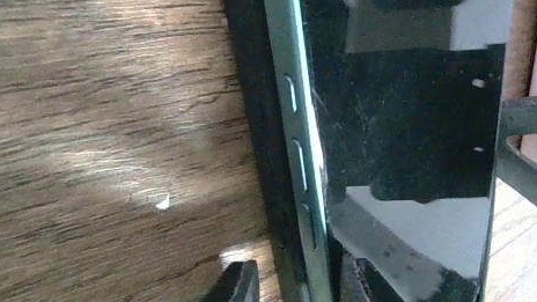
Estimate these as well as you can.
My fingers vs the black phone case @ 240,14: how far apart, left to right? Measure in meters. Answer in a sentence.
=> To line the gripper up with the black phone case @ 240,14, it needs to move 0.011 meters left.
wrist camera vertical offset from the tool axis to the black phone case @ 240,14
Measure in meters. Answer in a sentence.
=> The vertical component of the black phone case @ 240,14's offset from the gripper axis, in the wrist image, is 0.055 meters up.
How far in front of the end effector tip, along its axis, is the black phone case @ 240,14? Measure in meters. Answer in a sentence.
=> The remaining forward travel before the fingers are even with the black phone case @ 240,14 is 0.010 meters.
